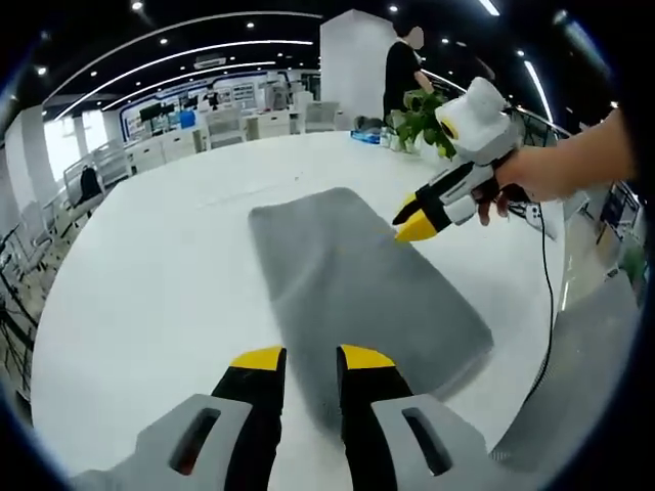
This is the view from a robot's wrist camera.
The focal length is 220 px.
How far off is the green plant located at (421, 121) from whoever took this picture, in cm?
56.9cm
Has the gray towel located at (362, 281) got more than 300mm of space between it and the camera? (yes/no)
No
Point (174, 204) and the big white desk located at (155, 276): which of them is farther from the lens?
Point (174, 204)
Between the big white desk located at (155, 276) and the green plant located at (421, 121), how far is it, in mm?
804mm
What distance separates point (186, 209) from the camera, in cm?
39.8cm
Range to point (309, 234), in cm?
32.7cm
